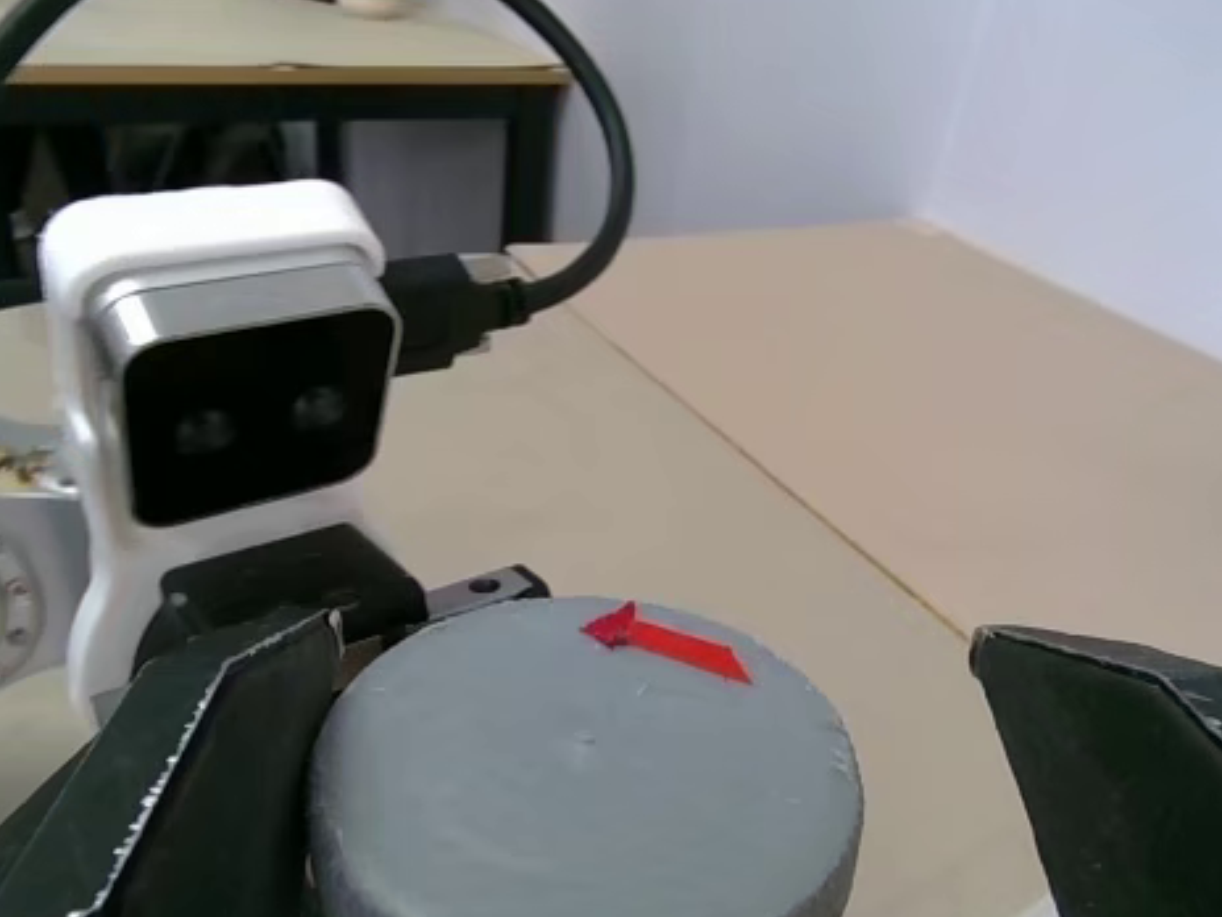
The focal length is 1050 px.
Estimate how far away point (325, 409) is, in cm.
16.7
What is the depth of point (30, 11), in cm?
15.3
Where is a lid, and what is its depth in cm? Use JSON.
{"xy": [583, 802], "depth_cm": 7.9}
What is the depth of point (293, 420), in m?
0.165
